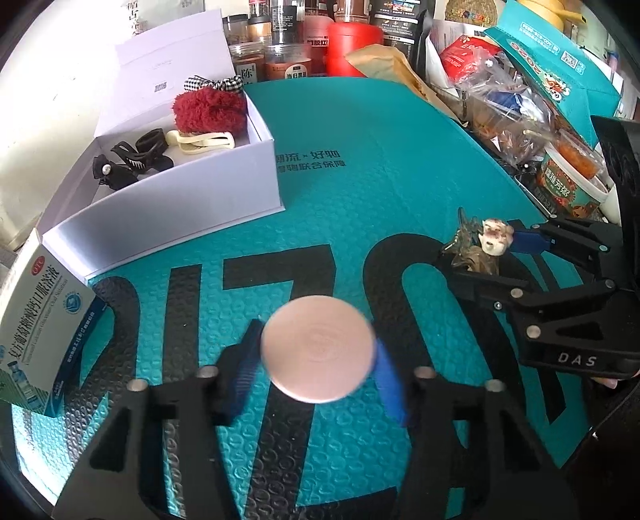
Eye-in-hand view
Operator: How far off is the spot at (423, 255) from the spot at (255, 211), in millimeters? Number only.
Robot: 124
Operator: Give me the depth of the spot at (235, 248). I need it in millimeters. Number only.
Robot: 163
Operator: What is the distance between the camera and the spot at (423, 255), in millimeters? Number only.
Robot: 161
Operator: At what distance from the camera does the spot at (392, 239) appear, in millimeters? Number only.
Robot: 170
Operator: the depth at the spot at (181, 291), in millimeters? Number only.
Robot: 141
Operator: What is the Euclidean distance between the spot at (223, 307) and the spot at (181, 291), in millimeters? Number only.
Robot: 34
